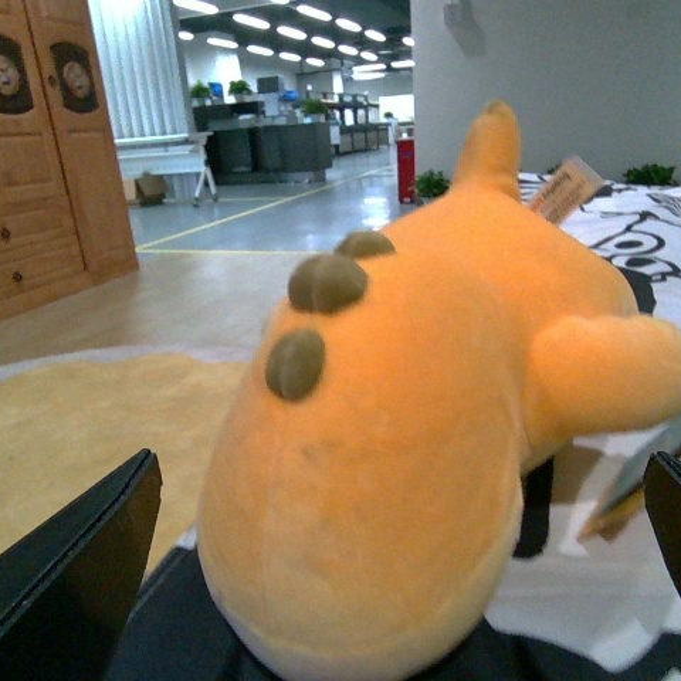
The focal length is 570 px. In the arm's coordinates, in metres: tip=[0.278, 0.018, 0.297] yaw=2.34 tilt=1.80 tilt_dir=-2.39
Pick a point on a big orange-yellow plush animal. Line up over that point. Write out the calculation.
Big orange-yellow plush animal: pixel (395, 383)
Where the gripper would land: below the picture
Error right in the picture ≈ 0.003 m
Error up in the picture ≈ 0.047 m
Picture right, in the arm's axes = (cos(yaw), sin(yaw)) = (cos(2.34), sin(2.34)) = (-0.696, 0.718)
Picture up, in the arm's axes = (-sin(yaw), cos(yaw)) = (-0.718, -0.696)
Move = error right · picture right + error up · picture up = 0.003 · (-0.696, 0.718) + 0.047 · (-0.718, -0.696) = (-0.036, -0.031) m
Target = tip + move = (0.278, 0.018) + (-0.036, -0.031) = (0.242, -0.013) m
Distance to move = √((-0.036)² + (-0.031)²) = 0.048 m
Lined up to begin with (within 0.02 m)? 0.048 ≥ 0.02, so no
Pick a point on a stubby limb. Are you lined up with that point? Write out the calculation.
Stubby limb: pixel (607, 372)
Where the gripper would land: below the picture
Error right in the picture ≈ 0.075 m
Error up in the picture ≈ 0.083 m
Picture right, in the arm's axes = (cos(yaw), sin(yaw)) = (cos(2.34), sin(2.34)) = (-0.696, 0.718)
Picture up, in the arm's axes = (-sin(yaw), cos(yaw)) = (-0.718, -0.696)
Move = error right · picture right + error up · picture up = 0.075 · (-0.696, 0.718) + 0.083 · (-0.718, -0.696) = (-0.112, -0.004) m
Target = tip + move = (0.278, 0.018) + (-0.112, -0.004) = (0.166, 0.014) m
Distance to move = √((-0.112)² + (-0.004)²) = 0.112 m
Lined up (within 0.02 m)? 0.112 ≥ 0.02, so no
